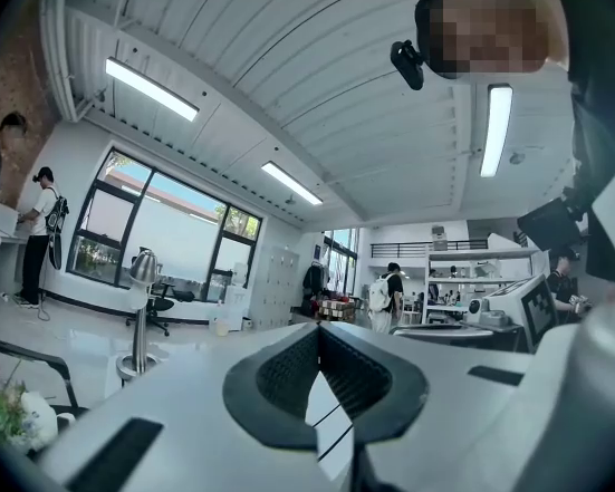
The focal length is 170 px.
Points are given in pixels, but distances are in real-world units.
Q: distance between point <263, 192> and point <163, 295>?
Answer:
2.70 m.
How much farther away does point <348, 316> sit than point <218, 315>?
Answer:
1.55 m.
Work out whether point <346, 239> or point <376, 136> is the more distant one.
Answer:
Point <346, 239>.
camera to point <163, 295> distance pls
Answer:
2.12 m.
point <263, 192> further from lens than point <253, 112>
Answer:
Yes.
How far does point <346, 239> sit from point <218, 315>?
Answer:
4.04 m.
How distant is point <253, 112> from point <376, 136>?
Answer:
1.40 m.
